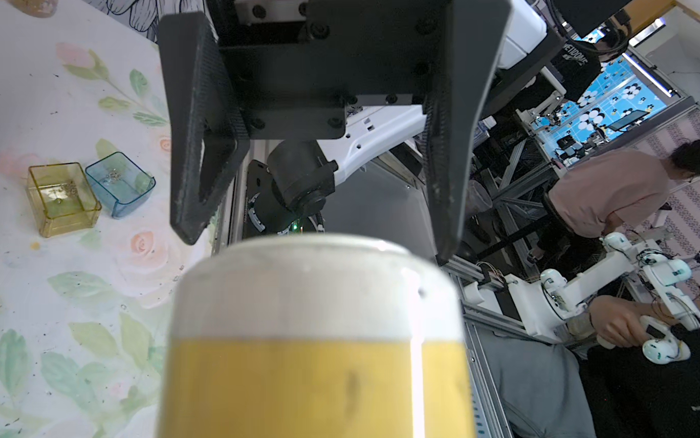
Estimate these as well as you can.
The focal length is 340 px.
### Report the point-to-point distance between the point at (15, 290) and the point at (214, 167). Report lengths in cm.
28.0

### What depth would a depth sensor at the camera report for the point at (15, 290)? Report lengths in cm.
27.3

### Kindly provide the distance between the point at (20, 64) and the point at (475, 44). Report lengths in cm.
51.4

